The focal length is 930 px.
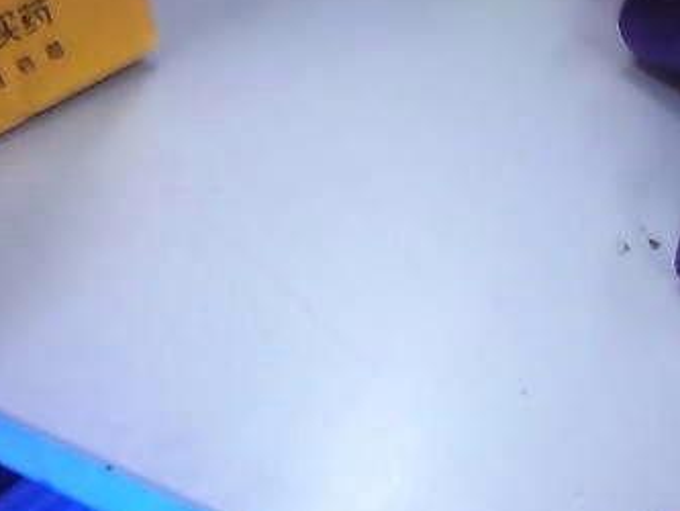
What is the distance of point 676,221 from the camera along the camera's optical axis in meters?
0.324

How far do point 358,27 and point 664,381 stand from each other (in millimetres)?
224

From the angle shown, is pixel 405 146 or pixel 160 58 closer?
pixel 405 146

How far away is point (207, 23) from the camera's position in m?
0.423

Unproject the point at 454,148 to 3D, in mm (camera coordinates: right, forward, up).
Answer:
(44, 354, 41)

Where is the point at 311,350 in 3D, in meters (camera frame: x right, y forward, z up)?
(-0.008, 0.279, -0.028)

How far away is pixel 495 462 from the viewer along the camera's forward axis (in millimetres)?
251

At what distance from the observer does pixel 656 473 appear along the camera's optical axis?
0.819 feet

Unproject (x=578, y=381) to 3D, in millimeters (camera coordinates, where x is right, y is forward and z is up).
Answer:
(69, 271, -36)

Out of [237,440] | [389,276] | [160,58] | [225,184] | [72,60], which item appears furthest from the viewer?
[160,58]

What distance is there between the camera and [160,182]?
1.105 ft

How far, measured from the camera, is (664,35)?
0.380m

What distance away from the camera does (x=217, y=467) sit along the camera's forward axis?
0.250 metres

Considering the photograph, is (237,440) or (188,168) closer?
(237,440)

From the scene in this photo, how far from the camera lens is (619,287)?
0.300m

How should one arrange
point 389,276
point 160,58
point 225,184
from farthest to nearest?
point 160,58, point 225,184, point 389,276

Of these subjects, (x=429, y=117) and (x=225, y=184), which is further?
(x=429, y=117)

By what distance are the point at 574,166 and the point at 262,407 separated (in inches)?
6.20

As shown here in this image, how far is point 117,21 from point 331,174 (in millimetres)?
111

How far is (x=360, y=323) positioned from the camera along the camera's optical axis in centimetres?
28.7

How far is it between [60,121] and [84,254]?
0.261 ft

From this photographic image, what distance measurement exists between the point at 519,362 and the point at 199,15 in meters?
0.242

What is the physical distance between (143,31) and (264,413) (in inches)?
7.54
